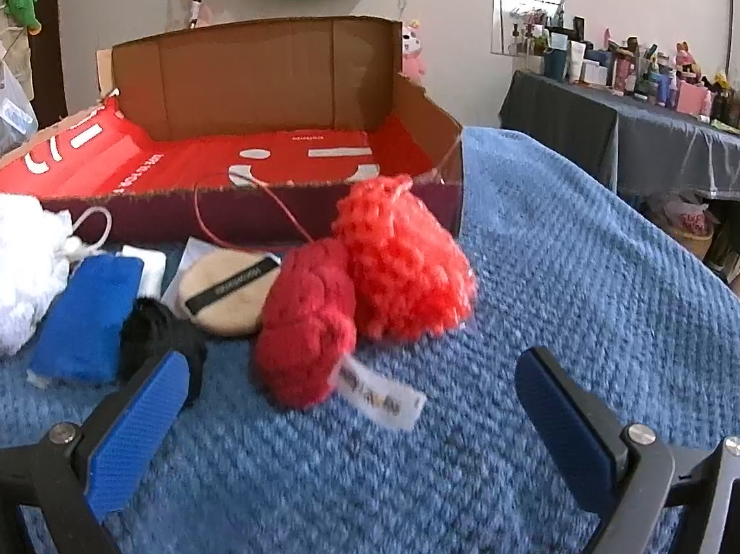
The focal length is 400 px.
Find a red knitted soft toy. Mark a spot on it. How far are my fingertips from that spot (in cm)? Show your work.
Where the fingertips would meet: pixel (353, 345), depth ≈ 12.9 cm
Red knitted soft toy: pixel (412, 276), depth ≈ 14.6 cm
Forward = object depth − fingertip depth = 14.6 − 12.9 = 1.7 cm
Right of the fingertips ≈ 2.2 cm
Down from the fingertips ≈ -2.2 cm
Straight-line distance = √(forward² + right² + down²) = √(1.7² + 2.2² + (-2.2)²) = 3.5 cm
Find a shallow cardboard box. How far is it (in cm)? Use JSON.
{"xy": [278, 74], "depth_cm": 42.6}
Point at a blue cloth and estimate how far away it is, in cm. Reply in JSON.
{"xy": [77, 340], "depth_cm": 14.5}
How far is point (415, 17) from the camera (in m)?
1.207
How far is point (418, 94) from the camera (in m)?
0.313
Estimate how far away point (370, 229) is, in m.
0.161
